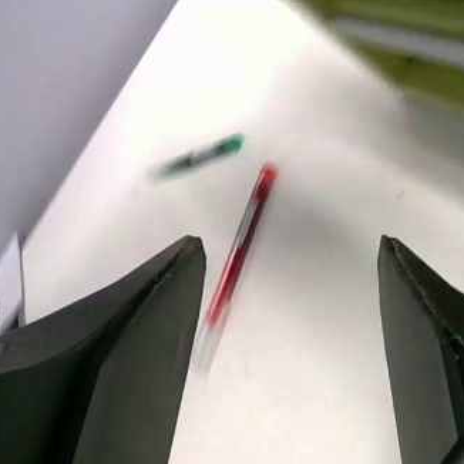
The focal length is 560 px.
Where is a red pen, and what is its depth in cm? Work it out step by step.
Location: (217, 315)
Endpoints: (201, 361), (269, 164)
Size in pixels = sqrt((269 - 201)^2 + (361 - 164)^2) = 208 px
True size: about 13.8 cm
Depth = focal length * true size / size in pixels = 560 * 13.8 / 208 = 37.2 cm
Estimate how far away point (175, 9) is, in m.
0.758
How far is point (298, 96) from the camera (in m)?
0.418
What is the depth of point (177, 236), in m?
0.457
